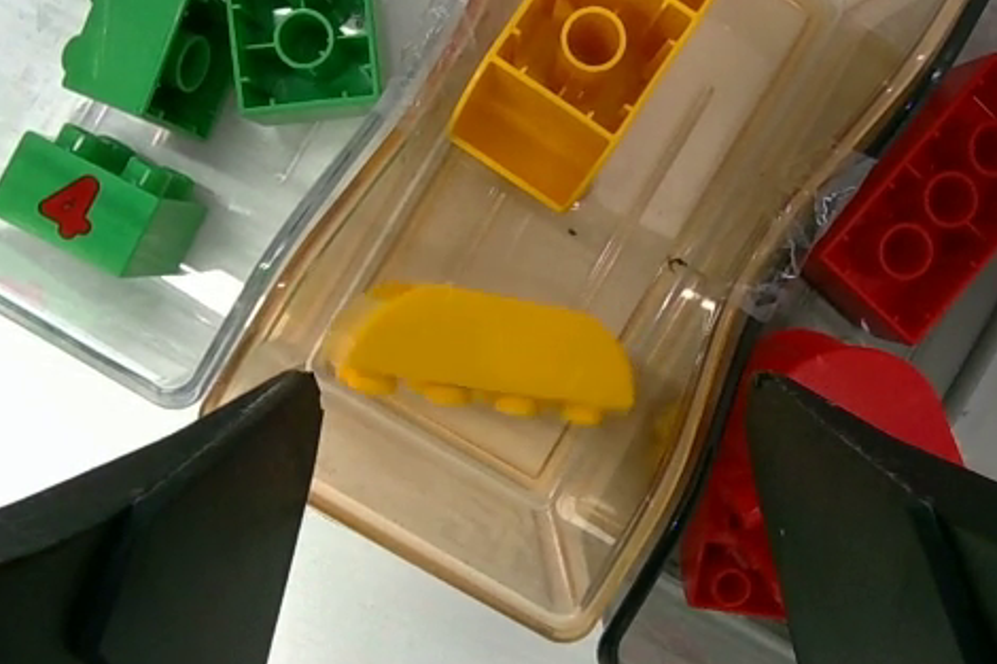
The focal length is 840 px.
- Suppose the picture is rotated 270 degrees clockwise. Is the red brick at pixel (945, 198) then in the top or bottom half?
- top
- Is a right pan the correct fix for the red brick at pixel (945, 198) being off-centre?
- yes
